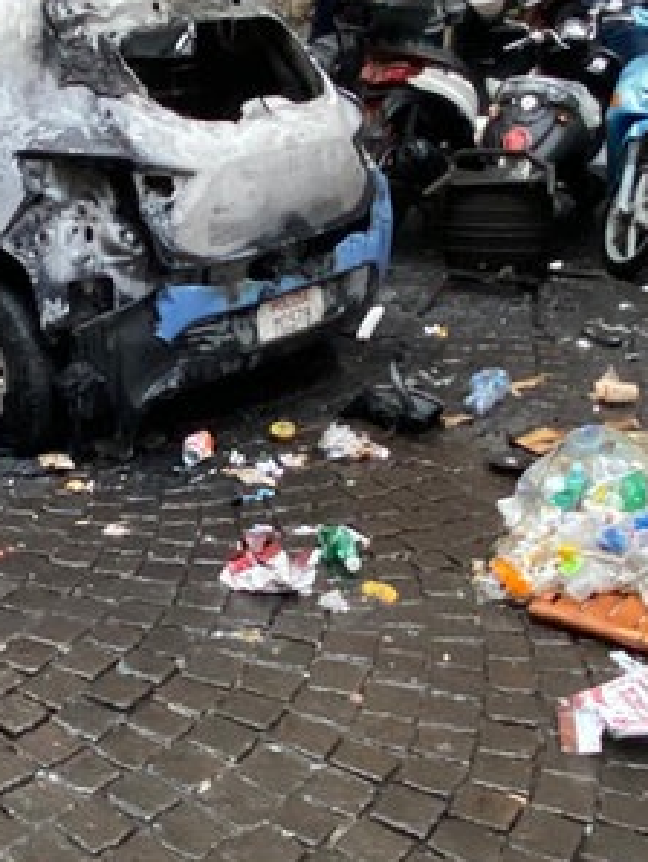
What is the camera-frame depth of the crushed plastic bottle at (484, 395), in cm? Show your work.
Edge pixels: (466, 391), (512, 391)
Actual span parallel to the image plane ≈ 18.0 cm
Span in the image = 512 - 466 = 46 px
Focal length ≈ 1320 px
Depth = focal length × actual span / span in the image = 1320 × 18.0 / 46 = 516.5 cm
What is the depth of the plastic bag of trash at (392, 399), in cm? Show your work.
Edge pixels: (348, 400), (439, 427)
Actual span parallel to the image plane ≈ 35.0 cm
Span in the image = √((439 - 348)² + (427 - 400)²) = 95 px
Depth = focal length × actual span / span in the image = 1320 × 35.0 / 95 = 486.3 cm
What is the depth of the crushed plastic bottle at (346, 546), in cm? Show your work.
Edge pixels: (318, 544), (368, 544)
Actual span parallel to the image plane ≈ 14.9 cm
Span in the image = 368 - 318 = 50 px
Depth = focal length × actual span / span in the image = 1320 × 14.9 / 50 = 393.4 cm
